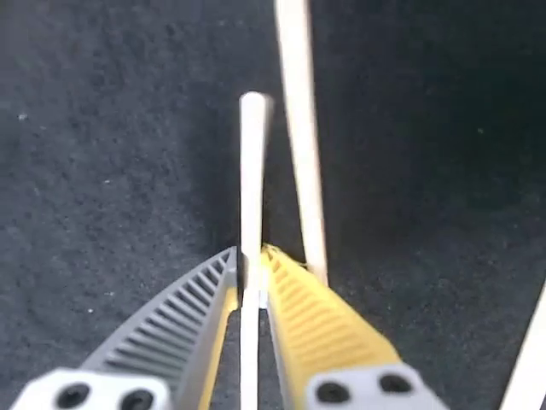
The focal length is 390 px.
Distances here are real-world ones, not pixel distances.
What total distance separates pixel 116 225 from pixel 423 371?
113 millimetres

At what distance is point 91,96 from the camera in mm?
100

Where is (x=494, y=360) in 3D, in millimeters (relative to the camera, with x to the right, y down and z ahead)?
(78, 54, 131)

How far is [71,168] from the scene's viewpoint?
0.108 meters

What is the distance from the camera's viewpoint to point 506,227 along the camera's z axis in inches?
4.36

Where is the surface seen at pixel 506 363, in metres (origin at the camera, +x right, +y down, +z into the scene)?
(0.082, 0.055, 0.131)

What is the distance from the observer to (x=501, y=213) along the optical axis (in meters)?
0.109

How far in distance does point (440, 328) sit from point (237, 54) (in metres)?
0.105

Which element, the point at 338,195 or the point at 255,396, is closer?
the point at 338,195

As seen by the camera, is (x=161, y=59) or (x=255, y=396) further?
(x=255, y=396)

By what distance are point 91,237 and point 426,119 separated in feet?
0.328

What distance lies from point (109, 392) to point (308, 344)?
42 mm

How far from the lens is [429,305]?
12.3 centimetres

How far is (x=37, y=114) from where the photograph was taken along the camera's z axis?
10.2 centimetres

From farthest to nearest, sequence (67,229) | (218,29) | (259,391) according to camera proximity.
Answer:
(259,391)
(67,229)
(218,29)

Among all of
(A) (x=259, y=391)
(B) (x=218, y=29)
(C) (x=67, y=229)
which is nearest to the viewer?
(B) (x=218, y=29)

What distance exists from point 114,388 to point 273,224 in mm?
58

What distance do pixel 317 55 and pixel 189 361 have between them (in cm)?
7.6

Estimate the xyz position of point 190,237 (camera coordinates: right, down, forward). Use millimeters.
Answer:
(-22, 11, 116)

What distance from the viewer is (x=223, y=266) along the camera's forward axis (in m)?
0.109

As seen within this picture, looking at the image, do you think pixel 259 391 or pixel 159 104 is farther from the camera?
pixel 259 391

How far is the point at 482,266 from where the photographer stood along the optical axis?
116 mm

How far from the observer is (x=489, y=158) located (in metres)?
0.103
